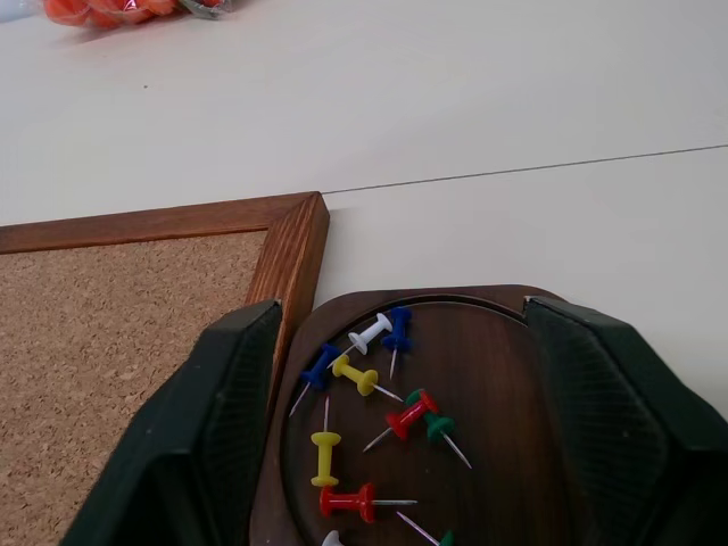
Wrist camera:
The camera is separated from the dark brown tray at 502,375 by 12.8 cm.
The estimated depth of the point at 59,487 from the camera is 13.5 cm.
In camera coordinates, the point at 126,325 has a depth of 17.2 cm.
